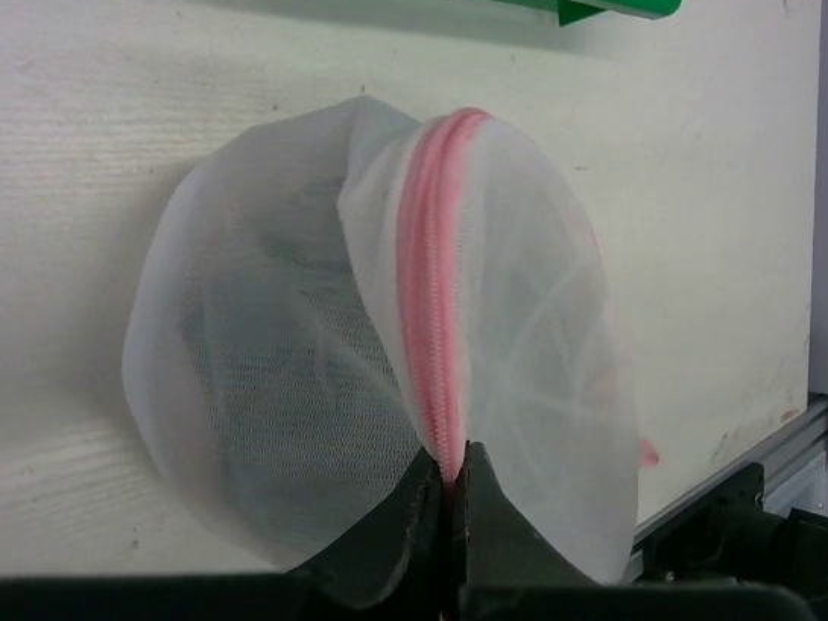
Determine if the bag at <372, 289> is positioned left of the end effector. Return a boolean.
True
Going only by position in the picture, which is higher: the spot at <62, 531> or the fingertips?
The fingertips.
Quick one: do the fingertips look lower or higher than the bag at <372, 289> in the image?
Lower.
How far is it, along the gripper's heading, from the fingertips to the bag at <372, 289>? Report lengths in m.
0.023 metres.
